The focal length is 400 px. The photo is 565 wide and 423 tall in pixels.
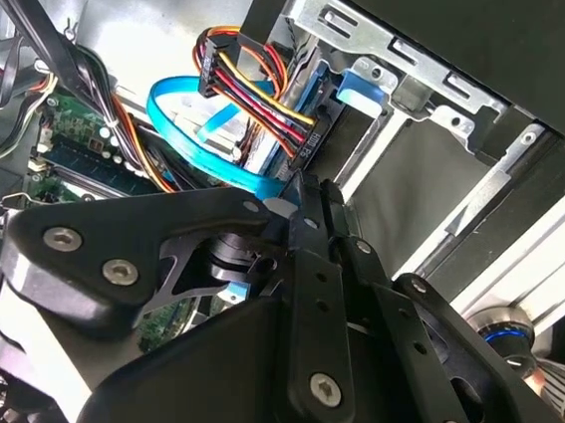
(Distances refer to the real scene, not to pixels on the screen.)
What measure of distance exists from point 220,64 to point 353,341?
0.11m

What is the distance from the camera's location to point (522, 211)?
5.82 inches

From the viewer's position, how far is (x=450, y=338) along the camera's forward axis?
4.06 inches

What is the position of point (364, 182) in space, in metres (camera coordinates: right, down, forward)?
(0.067, -0.024, 0.327)

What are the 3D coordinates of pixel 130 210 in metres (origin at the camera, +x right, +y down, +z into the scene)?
(-0.033, 0.000, 0.087)

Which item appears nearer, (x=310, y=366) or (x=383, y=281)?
(x=310, y=366)

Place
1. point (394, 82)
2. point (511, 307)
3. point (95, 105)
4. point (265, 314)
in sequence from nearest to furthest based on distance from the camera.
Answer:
point (265, 314)
point (394, 82)
point (95, 105)
point (511, 307)

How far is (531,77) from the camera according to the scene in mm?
122

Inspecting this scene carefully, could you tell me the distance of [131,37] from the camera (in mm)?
286

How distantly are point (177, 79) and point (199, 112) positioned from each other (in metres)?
0.13

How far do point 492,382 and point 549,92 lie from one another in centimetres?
9.2

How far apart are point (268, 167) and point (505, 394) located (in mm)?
120

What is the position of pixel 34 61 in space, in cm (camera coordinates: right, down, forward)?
(-15.7, -9.5, 25.0)

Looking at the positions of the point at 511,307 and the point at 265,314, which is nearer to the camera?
the point at 265,314

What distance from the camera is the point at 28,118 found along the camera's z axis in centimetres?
29.8

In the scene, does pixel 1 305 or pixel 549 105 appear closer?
pixel 1 305

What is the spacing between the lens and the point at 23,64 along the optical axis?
0.795ft

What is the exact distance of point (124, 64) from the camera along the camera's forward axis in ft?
0.97

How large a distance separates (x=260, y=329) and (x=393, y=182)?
8.54 inches

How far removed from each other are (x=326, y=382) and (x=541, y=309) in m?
0.44

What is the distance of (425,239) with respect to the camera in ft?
0.55

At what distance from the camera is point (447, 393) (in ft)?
0.24

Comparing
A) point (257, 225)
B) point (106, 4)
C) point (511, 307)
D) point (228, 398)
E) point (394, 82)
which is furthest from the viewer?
point (511, 307)
